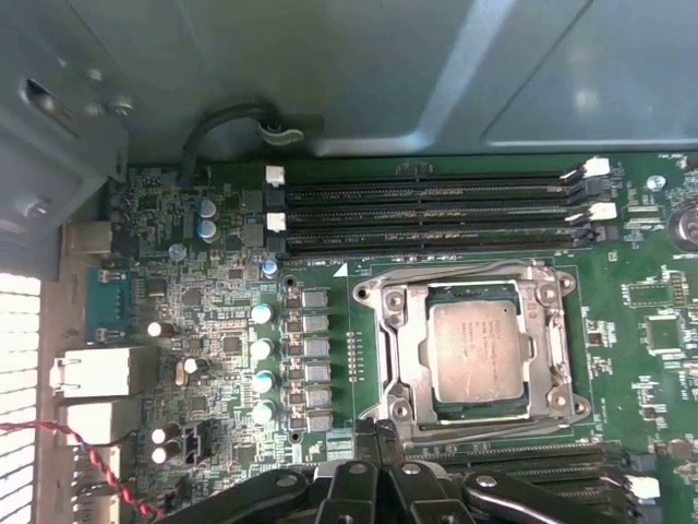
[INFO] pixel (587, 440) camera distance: 18.9 cm
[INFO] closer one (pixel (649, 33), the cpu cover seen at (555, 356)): pixel (649, 33)
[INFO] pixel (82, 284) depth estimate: 17.3 cm
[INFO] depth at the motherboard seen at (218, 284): 19.1 cm
